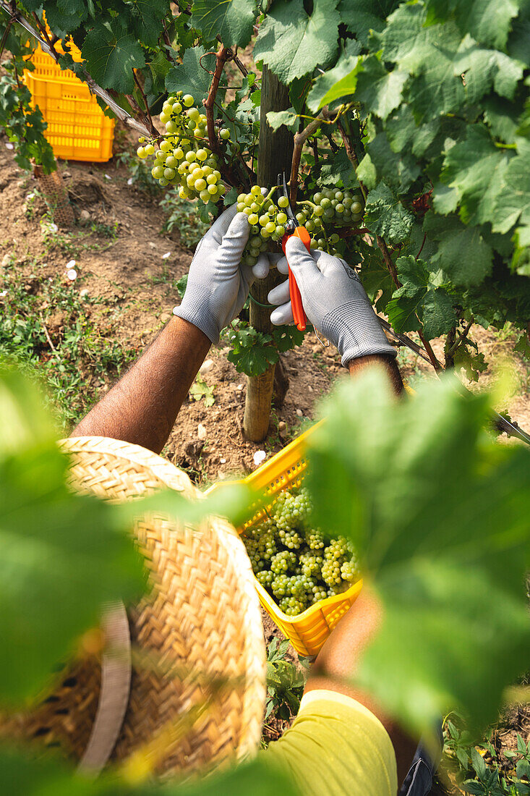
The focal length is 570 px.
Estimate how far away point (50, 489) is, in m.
0.231
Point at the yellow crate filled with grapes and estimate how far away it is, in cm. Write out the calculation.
Position in the image: (297, 555)
Opposite edges: (273, 456), (319, 649)
Span in the image = √((319 - 273)² + (649 - 456)²) = 198 px
Physical span ≈ 34.0 cm
Depth = focal length × physical span / span in the image = 570 × 34.0 / 198 = 97.9 cm
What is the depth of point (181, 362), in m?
0.844
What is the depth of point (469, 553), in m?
0.236
